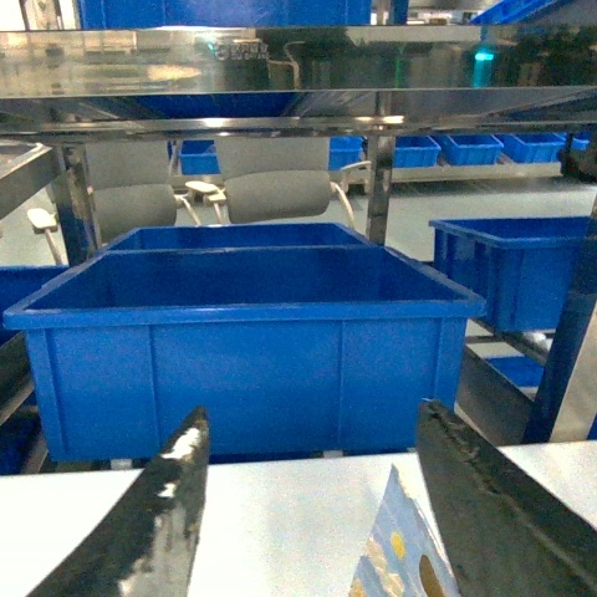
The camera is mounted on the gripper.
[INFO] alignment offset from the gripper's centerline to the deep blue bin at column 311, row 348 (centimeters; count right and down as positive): (3, 22)
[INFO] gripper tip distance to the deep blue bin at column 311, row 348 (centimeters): 40
